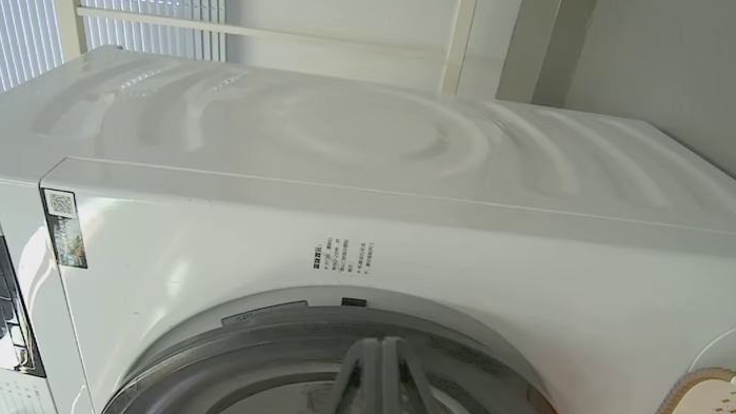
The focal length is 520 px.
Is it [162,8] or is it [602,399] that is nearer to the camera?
[602,399]

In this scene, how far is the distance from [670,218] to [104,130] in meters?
0.501

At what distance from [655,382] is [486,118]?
34.6 cm

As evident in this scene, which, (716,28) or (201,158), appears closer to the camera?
(201,158)

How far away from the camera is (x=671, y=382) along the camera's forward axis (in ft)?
1.567

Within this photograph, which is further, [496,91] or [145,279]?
[496,91]

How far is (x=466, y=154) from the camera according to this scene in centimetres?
52.8

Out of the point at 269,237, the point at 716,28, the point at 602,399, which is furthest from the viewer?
the point at 716,28

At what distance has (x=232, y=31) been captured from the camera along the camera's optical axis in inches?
42.62

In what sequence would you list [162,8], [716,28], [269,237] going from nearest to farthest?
[269,237], [716,28], [162,8]

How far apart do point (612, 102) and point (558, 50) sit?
0.563ft

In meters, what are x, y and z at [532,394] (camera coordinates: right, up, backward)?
(0.142, -0.161, -0.431)

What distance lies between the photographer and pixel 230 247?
1.296 feet

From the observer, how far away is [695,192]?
51.5cm

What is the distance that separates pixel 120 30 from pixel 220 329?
0.913m

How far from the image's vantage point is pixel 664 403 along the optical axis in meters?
0.484

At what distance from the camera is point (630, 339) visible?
447 millimetres

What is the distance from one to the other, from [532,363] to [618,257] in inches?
4.96

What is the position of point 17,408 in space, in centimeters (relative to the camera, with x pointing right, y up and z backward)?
(-33.9, -19.3, -47.0)

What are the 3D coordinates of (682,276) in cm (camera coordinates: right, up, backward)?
(25.4, -5.6, -41.2)

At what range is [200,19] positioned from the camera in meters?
1.090

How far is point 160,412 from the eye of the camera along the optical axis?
1.418 feet

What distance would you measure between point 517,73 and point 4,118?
0.895 meters
